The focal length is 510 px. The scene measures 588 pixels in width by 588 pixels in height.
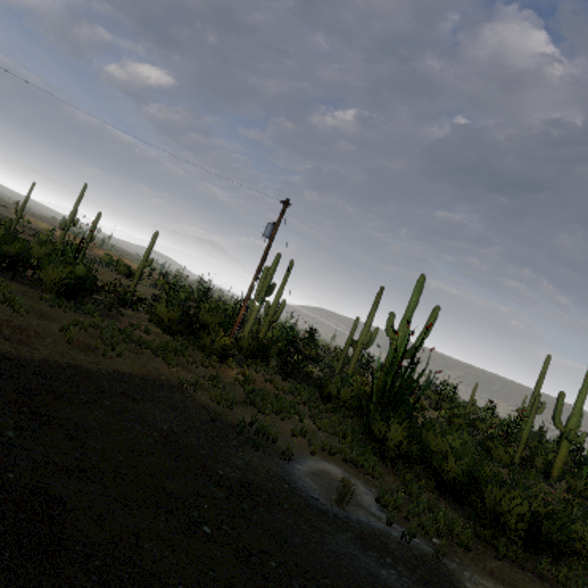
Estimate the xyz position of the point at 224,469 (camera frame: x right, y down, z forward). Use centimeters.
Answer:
(-139, 328, 1015)

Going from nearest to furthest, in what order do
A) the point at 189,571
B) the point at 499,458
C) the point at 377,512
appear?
the point at 189,571 → the point at 377,512 → the point at 499,458

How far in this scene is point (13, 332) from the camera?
12444 millimetres

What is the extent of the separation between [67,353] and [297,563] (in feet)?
26.9

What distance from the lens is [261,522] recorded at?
8725 millimetres

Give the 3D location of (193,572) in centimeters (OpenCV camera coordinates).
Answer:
(-121, 315, 621)

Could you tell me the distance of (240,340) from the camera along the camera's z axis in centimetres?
2749

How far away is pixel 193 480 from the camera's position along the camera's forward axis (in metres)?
8.85

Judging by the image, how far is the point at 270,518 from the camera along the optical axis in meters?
9.07

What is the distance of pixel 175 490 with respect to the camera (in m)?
8.09

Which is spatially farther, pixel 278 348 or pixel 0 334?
pixel 278 348

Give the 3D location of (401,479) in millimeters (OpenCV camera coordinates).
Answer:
(3086, 5504, 17190)

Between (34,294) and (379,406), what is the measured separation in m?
14.9

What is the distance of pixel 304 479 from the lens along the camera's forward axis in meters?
12.5

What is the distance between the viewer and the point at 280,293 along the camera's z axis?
121 feet

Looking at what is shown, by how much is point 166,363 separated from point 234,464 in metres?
7.68

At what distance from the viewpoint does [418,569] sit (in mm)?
10359

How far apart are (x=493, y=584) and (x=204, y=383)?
953 cm

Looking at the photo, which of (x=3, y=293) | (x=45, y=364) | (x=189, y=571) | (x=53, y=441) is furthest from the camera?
(x=3, y=293)

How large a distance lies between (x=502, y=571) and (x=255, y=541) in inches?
310

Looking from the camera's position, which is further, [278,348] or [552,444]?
[552,444]

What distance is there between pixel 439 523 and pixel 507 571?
1789 mm

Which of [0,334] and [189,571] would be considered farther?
[0,334]
